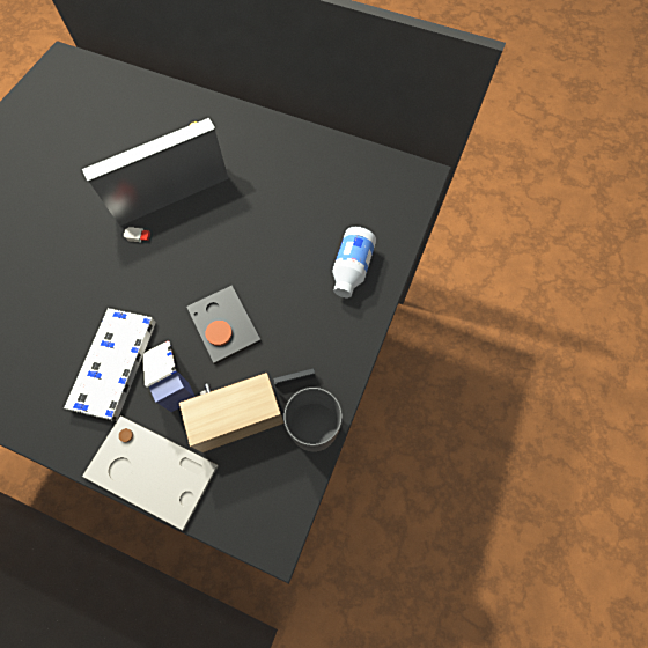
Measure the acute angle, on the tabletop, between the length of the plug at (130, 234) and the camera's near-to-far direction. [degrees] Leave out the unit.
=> 83
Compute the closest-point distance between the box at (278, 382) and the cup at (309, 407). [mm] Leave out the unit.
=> 37
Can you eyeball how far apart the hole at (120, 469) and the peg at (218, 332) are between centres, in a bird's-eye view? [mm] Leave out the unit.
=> 243
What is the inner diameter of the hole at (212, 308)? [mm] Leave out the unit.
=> 22
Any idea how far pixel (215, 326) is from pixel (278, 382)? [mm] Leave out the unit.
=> 141
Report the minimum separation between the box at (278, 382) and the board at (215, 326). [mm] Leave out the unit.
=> 72
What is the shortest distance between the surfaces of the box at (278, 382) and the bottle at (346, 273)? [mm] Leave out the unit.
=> 135
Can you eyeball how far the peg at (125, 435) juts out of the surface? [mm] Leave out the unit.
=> 6
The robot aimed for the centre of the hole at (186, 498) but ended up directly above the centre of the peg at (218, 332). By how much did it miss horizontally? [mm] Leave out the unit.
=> 249
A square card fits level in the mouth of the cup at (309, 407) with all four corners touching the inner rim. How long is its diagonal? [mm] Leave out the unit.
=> 73
